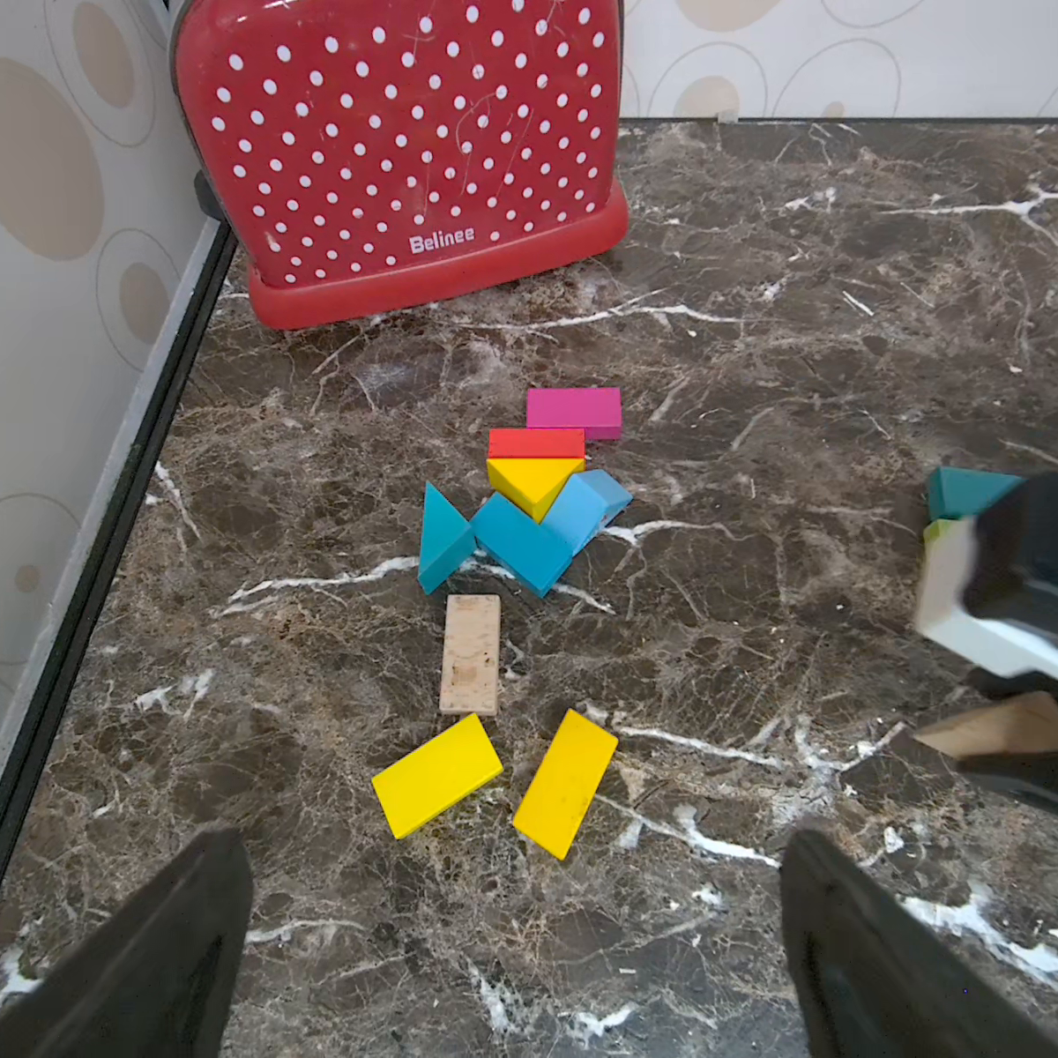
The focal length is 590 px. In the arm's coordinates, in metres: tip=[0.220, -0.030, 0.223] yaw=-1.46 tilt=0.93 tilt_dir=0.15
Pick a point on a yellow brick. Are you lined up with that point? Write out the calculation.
Yellow brick: at (437, 774)
Where the gripper would land, going straight down: (531, 850)
Offset right in the image ≈ -0.046 m
Offset up in the image ≈ 0.032 m
Image right, in the arm's axes = (cos(yaw), sin(yaw)) = (cos(-1.46), sin(-1.46)) = (0.111, -0.994)
Image up, in the arm's axes = (-sin(yaw), cos(yaw)) = (0.994, 0.111)
Move = offset right × image right + offset up × image up = -0.046 × (0.111, -0.994) + 0.032 × (0.994, 0.111) = (0.027, 0.049) m
New position = tip + move = (0.220, -0.030) + (0.027, 0.049) = (0.247, 0.019) m
Distance to move = √(0.027² + 0.049²) = 0.056 m
Lined up (within 0.02 m)? 0.056 ≥ 0.02, so no
